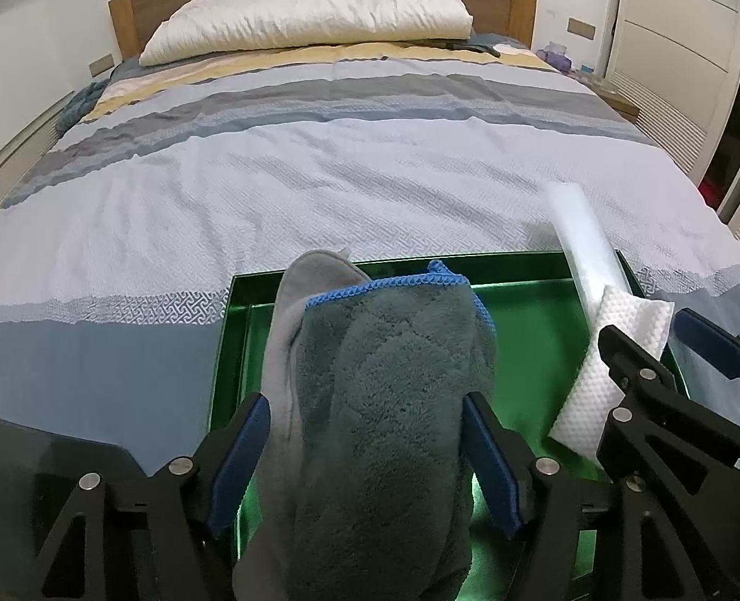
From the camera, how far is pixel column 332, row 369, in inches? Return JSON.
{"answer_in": 5.2}
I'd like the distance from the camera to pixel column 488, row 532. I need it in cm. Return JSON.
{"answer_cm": 14.0}
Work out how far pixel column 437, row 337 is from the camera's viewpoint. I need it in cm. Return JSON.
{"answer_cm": 12.5}
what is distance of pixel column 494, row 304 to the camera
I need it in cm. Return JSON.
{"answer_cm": 22.7}
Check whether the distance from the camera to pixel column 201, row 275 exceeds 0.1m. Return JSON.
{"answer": true}
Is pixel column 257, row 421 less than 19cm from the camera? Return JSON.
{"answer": true}
